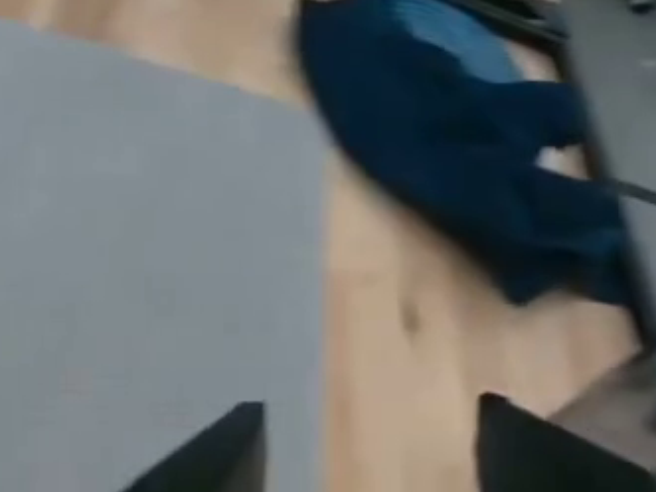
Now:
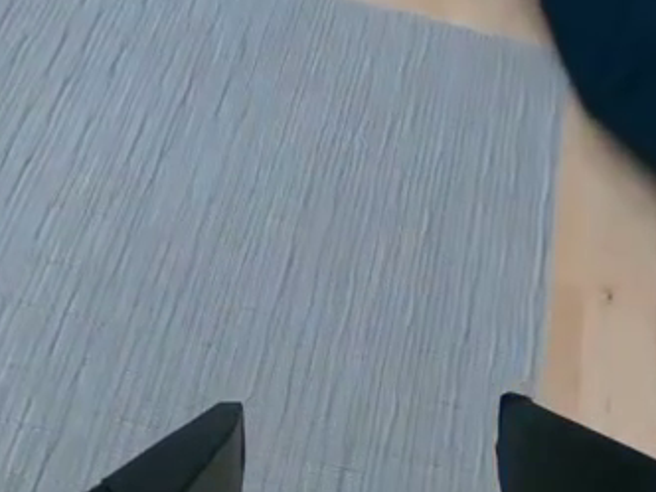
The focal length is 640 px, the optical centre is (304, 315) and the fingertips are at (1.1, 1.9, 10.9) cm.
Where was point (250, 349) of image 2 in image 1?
[91, 324]
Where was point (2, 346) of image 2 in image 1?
out of view
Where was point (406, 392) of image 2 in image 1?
[222, 350]
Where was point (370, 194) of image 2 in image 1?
[180, 210]
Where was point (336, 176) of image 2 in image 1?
[153, 196]
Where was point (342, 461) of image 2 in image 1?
[180, 401]
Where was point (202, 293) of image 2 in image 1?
[45, 282]
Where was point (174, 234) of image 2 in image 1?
[18, 237]
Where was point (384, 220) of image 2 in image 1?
[193, 229]
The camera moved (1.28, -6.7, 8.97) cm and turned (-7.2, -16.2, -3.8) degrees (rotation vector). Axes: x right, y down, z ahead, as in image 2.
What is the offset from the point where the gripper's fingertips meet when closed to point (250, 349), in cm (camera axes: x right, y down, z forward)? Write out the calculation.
Match in image 1: (91, 324)
Lens distortion: small
Corrected for the turn = (91, 324) rotated by (7.2, 16.2, 3.8) degrees = (281, 237)
Parallax in y = 237 - 349 = -112 px
Pixels from centre = 237 - 315 = -78 px
Depth = (focal length · move down - pixels from centre · move ahead) / parallax = (640 · (-6.7) - (-78) · 8.97) / (-112) = (-4288 - (-699.66)) / (-112) = -3588.34 / (-112) = 32.0 cm
Right of the camera = (x - centre x) · depth / focal length = (250 - 304) · 32.0 / 640 = -2.7 cm
Down from the camera = (y - centre y) · depth / focal length = (349 - 315) · 32.0 / 640 = 1.7 cm
From the fingertips = (right, down, depth) - fingertips = (-2.7, 1.7, 32.0) - (1.1, 1.9, 10.9) = (-3.8, -0.2, 21.1) cm
Would closing now pinch that exact spot? no
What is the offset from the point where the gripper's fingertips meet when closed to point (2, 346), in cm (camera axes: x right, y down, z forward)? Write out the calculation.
Match in image 1: out of view, so can't triangulate
Depth ≈ 30.0 cm
Right of the camera = (x - centre x) · depth / focal length = (2 - 304) · 30.0 / 640 = -14.2 cm
Down from the camera = (y - centre y) · depth / focal length = (346 - 315) · 30.0 / 640 = 1.5 cm
From the fingertips = (right, down, depth) - fingertips = (-14.2, 1.5, 30.0) - (1.1, 1.9, 10.9) = (-15.3, -0.4, 19.1) cm
Would closing now pinch that exact spot? no
